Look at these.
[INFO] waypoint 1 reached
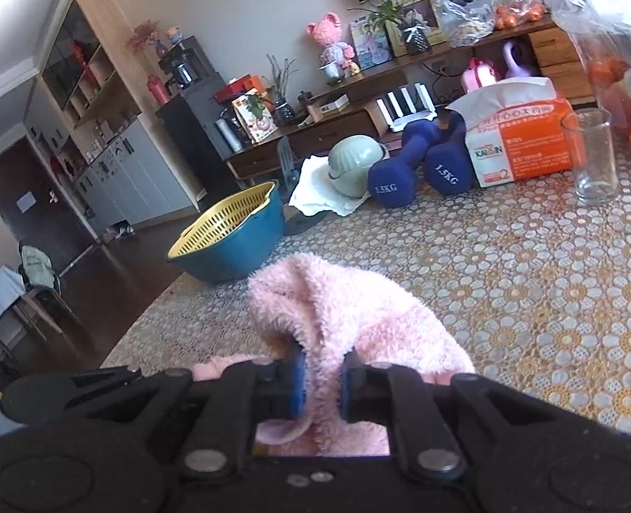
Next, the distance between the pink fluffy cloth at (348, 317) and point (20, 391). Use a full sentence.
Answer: The pink fluffy cloth at (348, 317) and point (20, 391) are 0.18 m apart.
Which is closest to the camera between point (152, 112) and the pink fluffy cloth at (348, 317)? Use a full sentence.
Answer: Of point (152, 112) and the pink fluffy cloth at (348, 317), the camera is closer to the pink fluffy cloth at (348, 317).
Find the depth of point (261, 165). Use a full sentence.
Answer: From the viewpoint of this photo, point (261, 165) is 2.46 m away.
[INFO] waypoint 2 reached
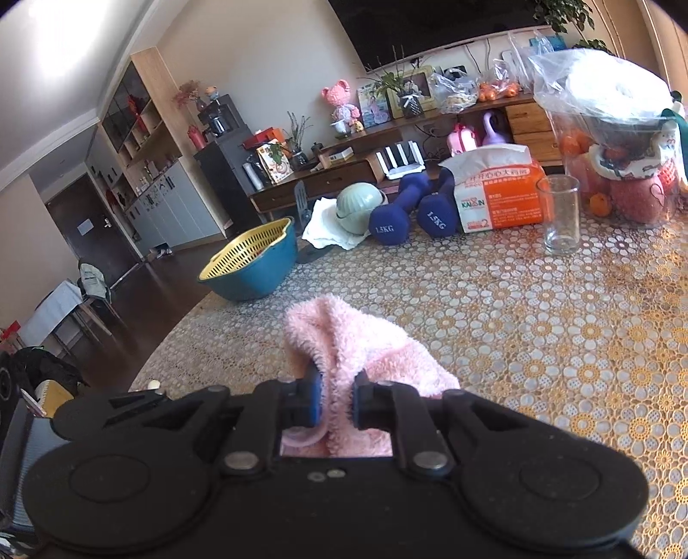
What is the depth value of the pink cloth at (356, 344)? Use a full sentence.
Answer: The camera sees the pink cloth at (356, 344) at a depth of 0.13 m.
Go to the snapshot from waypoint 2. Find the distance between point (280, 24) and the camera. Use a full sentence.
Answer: By my estimate, point (280, 24) is 1.61 m from the camera.
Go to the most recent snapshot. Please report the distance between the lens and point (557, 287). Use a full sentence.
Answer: Seen from the camera, point (557, 287) lies at a depth of 0.27 m.
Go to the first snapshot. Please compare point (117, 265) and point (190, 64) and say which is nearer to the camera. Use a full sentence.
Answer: Of point (117, 265) and point (190, 64), the camera is closer to point (190, 64).
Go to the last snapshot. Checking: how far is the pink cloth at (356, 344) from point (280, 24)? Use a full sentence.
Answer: Going straight from the pink cloth at (356, 344) to point (280, 24) covers 2.43 m.
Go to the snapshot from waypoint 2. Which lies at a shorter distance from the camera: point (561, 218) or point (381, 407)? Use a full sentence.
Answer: Comparing point (561, 218) and point (381, 407), the smaller distance from the camera belongs to point (381, 407).
